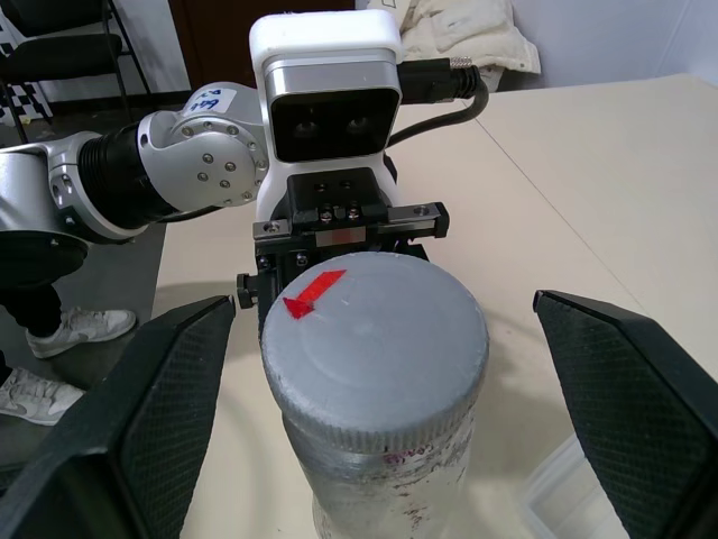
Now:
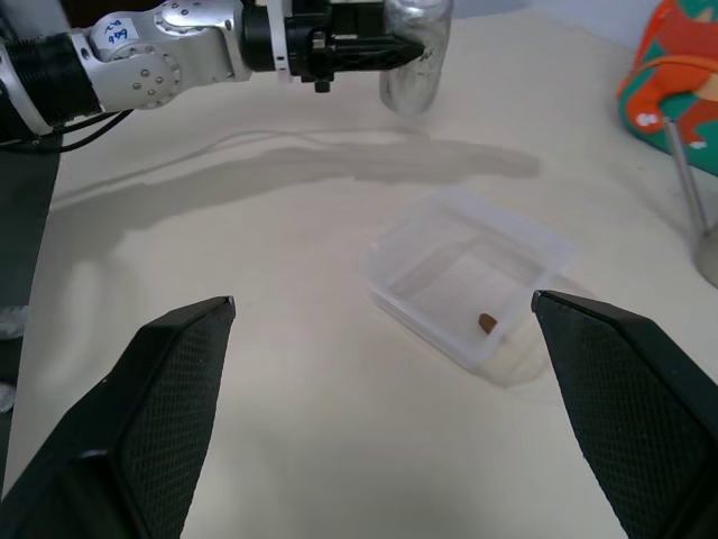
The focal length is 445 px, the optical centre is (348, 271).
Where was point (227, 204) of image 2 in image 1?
hidden
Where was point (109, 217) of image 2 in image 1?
hidden
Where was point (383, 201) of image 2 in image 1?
[532, 352]
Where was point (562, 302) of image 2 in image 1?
on the gripper
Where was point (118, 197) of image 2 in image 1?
hidden
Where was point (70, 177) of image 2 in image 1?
[182, 267]
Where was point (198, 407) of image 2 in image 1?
on the gripper
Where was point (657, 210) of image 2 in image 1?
out of view
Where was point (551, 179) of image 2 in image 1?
out of view
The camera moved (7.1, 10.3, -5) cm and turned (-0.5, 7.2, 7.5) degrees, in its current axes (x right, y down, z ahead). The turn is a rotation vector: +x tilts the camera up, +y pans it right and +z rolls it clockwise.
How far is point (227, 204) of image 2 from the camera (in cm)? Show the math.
Match in image 1: hidden, so can't triangulate
Estimated depth ≈ 38.6 cm
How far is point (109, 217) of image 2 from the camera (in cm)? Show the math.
Match in image 1: hidden, so can't triangulate
Estimated depth ≈ 37.3 cm
